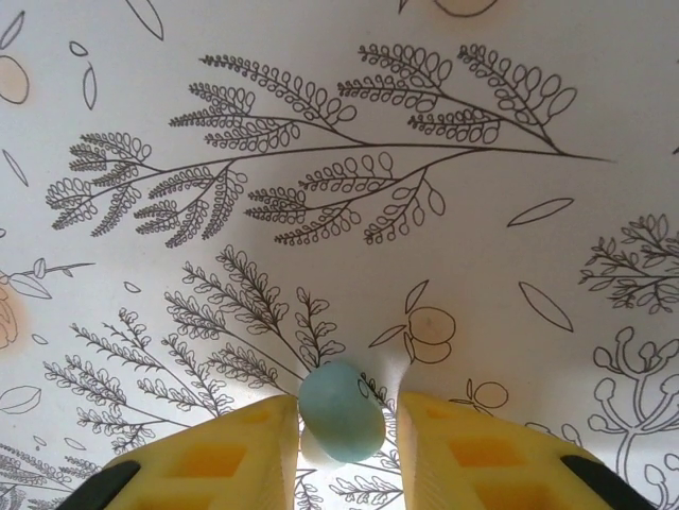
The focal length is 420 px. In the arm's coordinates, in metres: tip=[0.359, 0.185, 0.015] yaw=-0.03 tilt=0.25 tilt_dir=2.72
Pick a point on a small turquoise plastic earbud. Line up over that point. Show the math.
Small turquoise plastic earbud: pixel (341, 411)
Spot straight below the gripper: (347, 412)
Error right in the image ≈ 0.000 m
Error up in the image ≈ 0.005 m
Image right, in the arm's axes = (cos(yaw), sin(yaw)) = (cos(-0.03), sin(-0.03)) = (1.000, -0.030)
Image up, in the arm's axes = (-sin(yaw), cos(yaw)) = (0.030, 1.000)
Move = error right · image right + error up · image up = 0.000 · (1.000, -0.030) + 0.005 · (0.030, 1.000) = (0.000, 0.005) m
New position = tip + move = (0.359, 0.185) + (0.000, 0.005) = (0.359, 0.190) m
Distance to move = √(0.000² + 0.005²) = 0.005 m
Lined up before the move (within 0.02 m)? 0.005 < 0.02, so yes
